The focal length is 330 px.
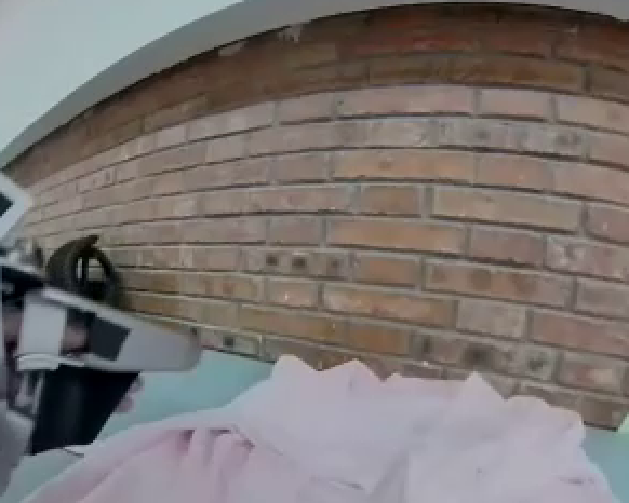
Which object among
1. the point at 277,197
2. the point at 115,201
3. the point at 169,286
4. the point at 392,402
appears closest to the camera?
the point at 392,402

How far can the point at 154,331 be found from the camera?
0.571ft

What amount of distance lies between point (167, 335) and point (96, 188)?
3.290 ft

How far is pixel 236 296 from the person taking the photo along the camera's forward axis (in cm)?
68.9

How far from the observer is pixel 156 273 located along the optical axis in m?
0.805

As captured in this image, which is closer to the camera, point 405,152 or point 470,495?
point 470,495

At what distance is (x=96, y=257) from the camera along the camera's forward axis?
789mm

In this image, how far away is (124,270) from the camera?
872 millimetres

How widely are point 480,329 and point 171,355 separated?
0.465m

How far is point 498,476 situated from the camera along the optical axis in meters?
0.234

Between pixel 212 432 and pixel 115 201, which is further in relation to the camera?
pixel 115 201

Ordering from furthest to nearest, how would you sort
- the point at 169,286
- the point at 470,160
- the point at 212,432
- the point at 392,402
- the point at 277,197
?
the point at 169,286 → the point at 277,197 → the point at 470,160 → the point at 392,402 → the point at 212,432

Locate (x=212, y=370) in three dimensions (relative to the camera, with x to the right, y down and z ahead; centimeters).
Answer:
(-19.9, 21.9, 58.6)

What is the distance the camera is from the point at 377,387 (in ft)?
1.648

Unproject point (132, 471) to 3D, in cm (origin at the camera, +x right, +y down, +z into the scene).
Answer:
(-17.9, 19.6, 24.2)

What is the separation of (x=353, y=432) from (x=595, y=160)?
54.3cm

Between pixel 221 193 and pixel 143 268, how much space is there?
12.47 inches

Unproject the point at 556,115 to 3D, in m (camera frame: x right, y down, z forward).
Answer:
(0.368, -0.238, 0.451)

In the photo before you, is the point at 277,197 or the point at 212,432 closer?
the point at 212,432

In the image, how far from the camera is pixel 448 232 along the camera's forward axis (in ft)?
1.683

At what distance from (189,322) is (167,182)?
34.7 cm

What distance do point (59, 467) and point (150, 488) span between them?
5.22 inches

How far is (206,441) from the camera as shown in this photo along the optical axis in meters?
0.303
